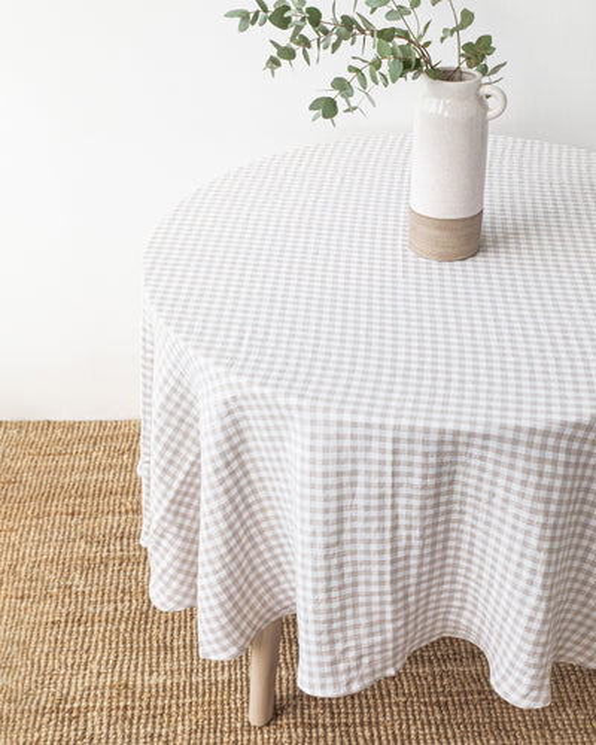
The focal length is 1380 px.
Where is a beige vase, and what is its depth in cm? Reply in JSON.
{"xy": [450, 164], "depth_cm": 212.8}
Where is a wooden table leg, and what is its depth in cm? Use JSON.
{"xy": [264, 672], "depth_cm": 240.0}
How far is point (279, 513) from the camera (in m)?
2.074
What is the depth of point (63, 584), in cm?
279.6
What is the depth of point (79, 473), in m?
3.102
